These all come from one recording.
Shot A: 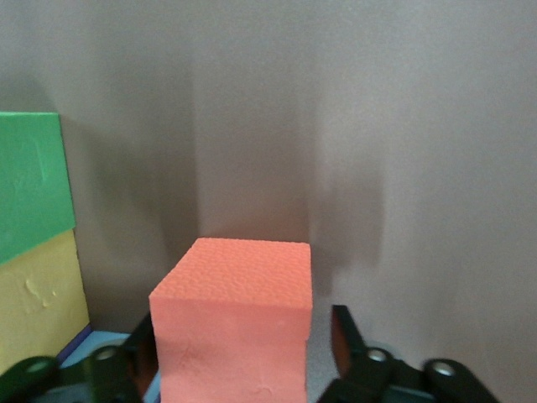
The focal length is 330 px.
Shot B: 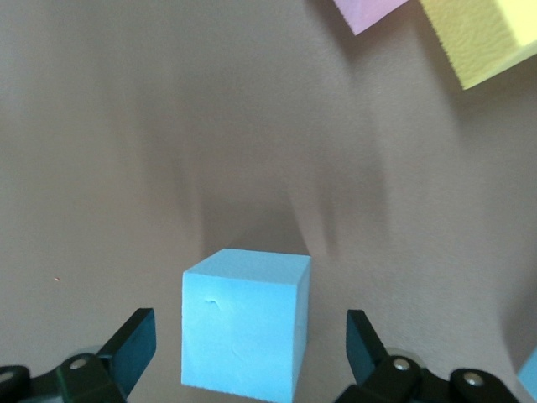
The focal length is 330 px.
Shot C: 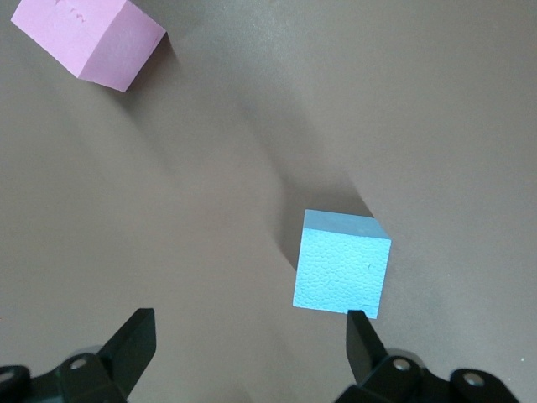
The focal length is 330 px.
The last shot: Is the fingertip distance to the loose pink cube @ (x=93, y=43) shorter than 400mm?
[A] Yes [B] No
[A]
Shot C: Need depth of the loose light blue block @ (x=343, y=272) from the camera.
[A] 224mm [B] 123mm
[A]
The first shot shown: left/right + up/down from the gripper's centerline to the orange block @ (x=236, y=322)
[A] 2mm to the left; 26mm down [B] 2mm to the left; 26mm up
[B]
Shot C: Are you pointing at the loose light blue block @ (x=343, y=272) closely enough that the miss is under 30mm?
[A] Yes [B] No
[B]
